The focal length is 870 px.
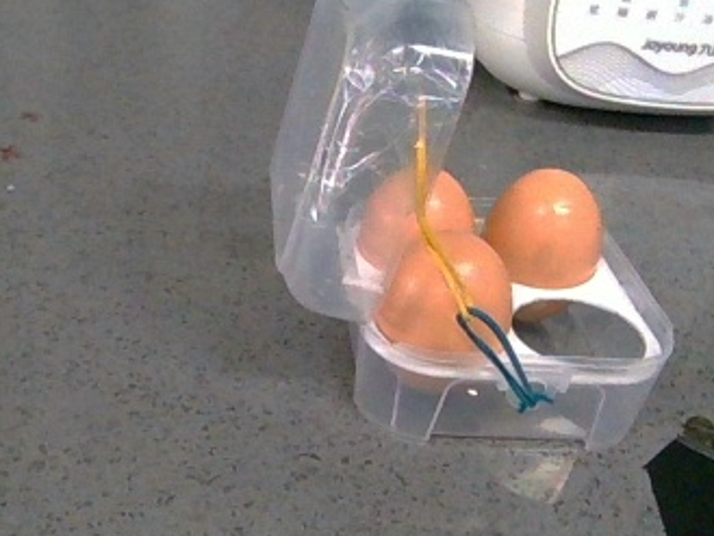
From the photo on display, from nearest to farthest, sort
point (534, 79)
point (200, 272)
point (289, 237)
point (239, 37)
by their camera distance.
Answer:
1. point (289, 237)
2. point (200, 272)
3. point (534, 79)
4. point (239, 37)

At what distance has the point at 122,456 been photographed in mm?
259

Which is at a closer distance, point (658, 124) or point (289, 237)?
point (289, 237)

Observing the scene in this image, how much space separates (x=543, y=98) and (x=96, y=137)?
27.7 cm

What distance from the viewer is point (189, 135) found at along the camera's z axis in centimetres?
46.9

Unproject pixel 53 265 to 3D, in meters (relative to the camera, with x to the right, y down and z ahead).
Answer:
(-0.125, -0.001, 0.344)

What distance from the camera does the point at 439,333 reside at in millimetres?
266

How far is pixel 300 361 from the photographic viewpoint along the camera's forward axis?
0.31 meters

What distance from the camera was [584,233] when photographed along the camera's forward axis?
0.31m

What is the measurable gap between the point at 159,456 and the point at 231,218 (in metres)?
0.16

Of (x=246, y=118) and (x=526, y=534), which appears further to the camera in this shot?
(x=246, y=118)

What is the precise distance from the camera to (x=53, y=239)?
36.0 centimetres

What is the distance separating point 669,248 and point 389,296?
209 mm

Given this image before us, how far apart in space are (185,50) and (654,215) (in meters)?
0.33

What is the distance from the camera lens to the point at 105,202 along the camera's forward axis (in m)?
0.39

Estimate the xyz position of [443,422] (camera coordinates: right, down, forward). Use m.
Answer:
(0.027, 0.049, 0.283)

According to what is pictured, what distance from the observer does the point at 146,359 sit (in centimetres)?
30.1

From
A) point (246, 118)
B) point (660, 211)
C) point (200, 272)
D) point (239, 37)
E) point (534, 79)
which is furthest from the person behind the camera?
point (239, 37)

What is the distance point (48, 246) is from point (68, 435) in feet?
0.39

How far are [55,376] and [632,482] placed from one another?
19.0 centimetres

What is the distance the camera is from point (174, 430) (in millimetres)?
272

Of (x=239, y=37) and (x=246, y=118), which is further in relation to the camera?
(x=239, y=37)

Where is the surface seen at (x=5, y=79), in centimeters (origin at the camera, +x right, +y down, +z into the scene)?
(-21.7, -11.8, 51.2)
